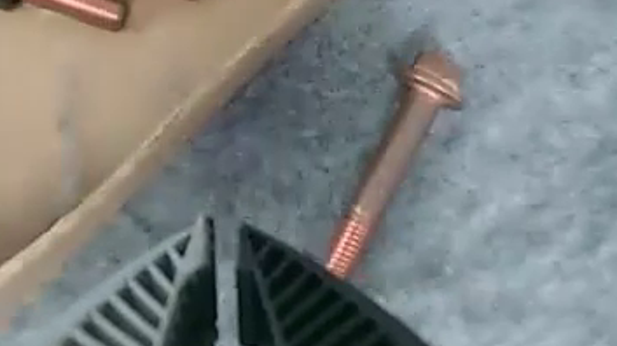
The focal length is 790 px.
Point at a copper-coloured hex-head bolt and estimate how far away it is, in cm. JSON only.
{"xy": [432, 77], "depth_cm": 20.9}
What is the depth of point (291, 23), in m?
0.20
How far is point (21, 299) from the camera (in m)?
0.20
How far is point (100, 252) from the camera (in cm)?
21.0
